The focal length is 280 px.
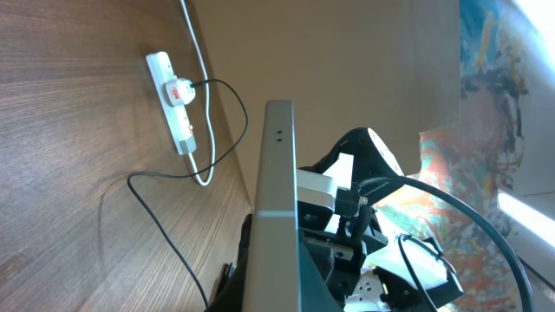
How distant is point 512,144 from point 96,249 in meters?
3.226

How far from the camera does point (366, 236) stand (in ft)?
1.026

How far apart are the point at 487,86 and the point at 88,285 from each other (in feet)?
9.742

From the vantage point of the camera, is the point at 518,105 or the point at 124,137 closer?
the point at 124,137

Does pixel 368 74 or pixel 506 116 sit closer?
pixel 368 74

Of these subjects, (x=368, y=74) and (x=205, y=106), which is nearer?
(x=205, y=106)

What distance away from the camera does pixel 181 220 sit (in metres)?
0.535

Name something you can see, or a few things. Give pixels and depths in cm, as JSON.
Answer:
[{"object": "colourful patterned panel", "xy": [494, 146], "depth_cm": 255.4}]

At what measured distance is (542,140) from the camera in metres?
2.488

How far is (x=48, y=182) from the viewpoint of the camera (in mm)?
283

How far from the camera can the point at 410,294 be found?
457mm

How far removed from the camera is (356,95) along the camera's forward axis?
92.6 cm

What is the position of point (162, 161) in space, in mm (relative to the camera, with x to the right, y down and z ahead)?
(-209, 9, 507)

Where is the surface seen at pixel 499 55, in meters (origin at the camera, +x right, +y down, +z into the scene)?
(1.803, -0.831, 2.270)

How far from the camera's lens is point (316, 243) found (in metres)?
0.218

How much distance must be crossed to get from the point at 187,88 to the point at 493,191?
3.182 m

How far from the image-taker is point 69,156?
31.3 centimetres

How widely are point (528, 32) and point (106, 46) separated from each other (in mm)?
2917
